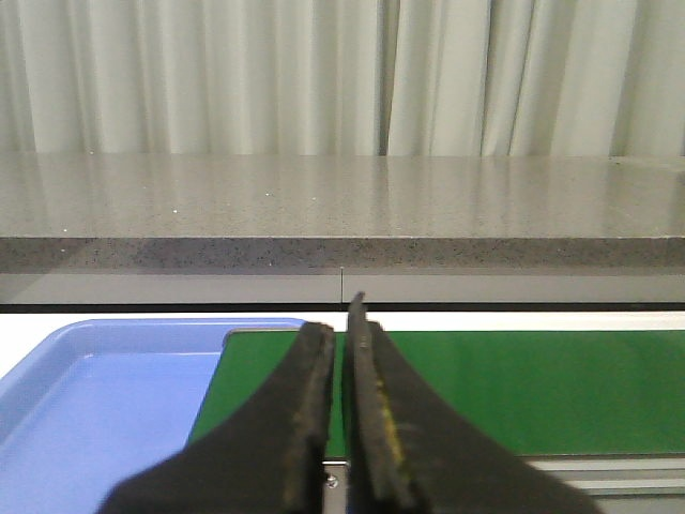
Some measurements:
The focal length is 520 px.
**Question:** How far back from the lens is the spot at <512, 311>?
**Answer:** Maybe 0.638m.

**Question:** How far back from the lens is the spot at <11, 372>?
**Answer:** Maybe 0.445m.

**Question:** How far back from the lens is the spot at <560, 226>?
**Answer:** Maybe 0.652m.

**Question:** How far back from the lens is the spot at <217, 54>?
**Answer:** Maybe 1.082m.

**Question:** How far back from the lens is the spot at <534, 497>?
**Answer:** Maybe 0.057m.

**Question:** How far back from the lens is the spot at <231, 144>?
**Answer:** Maybe 1.149m.

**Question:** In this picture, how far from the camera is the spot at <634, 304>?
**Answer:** That's 0.638m.

